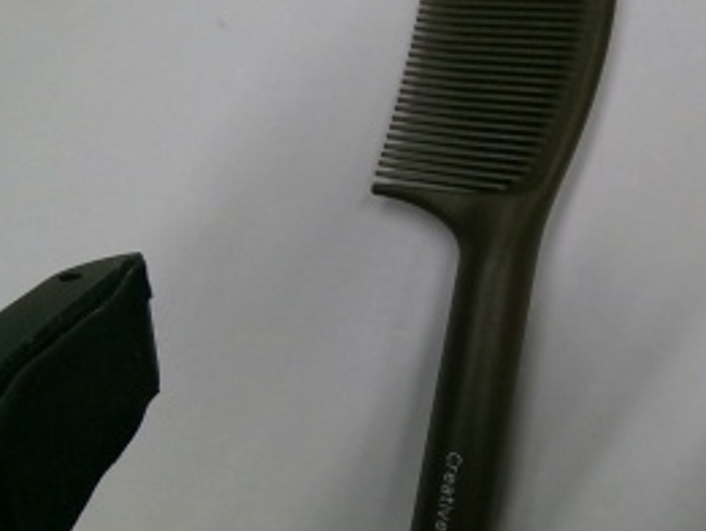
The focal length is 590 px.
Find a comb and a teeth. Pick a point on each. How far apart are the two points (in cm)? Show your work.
Comb: at (518, 6), depth ~ 15.7 cm
Teeth: at (499, 36), depth ~ 15.7 cm
Offset in the image plane ~ 0.9 cm
Depth offset = 15.7 - 15.7 = 0.0 cm
Distance = sqrt(offset in the image plane**2 + depth offset**2) = sqrt(0.9**2 + 0.0**2) = 0.9 cm
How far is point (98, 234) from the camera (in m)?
0.173
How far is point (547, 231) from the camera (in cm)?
15.3
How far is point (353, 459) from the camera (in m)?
0.155
